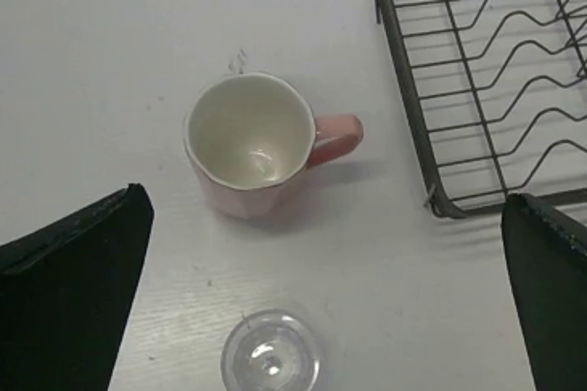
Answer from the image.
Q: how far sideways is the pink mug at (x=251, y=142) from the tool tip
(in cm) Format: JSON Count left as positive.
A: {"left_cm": 7.1}
